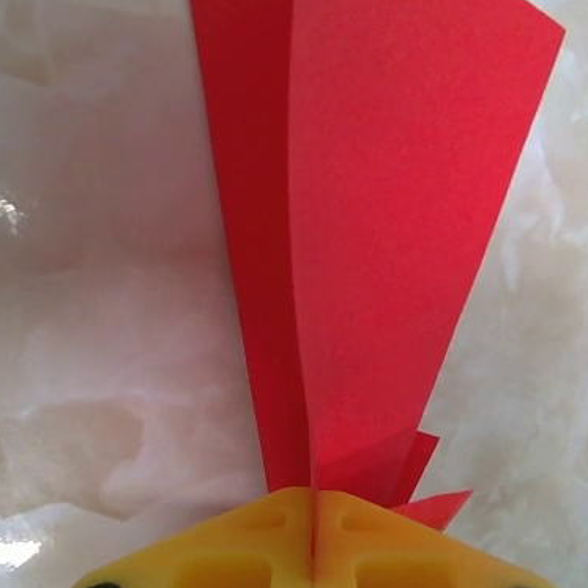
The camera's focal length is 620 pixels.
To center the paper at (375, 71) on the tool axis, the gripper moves 13 mm to the right and 56 mm up.
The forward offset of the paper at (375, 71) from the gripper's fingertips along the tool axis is 79 mm.
